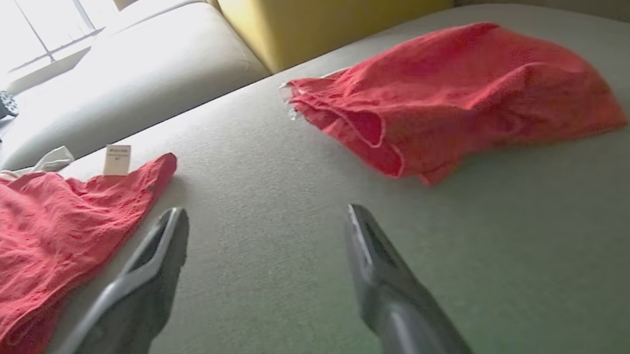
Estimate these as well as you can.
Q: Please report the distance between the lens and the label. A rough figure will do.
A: I'd estimate 0.37 meters.
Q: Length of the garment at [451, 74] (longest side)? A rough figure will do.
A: My estimate is 0.16 meters.
